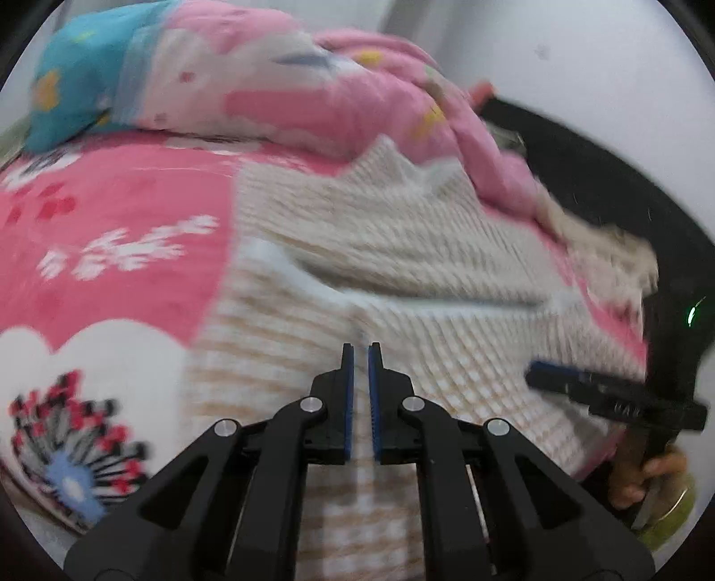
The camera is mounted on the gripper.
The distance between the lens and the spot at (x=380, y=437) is 3 in.
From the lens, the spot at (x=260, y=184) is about 9 in away.
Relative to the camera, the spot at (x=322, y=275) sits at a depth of 7 in.
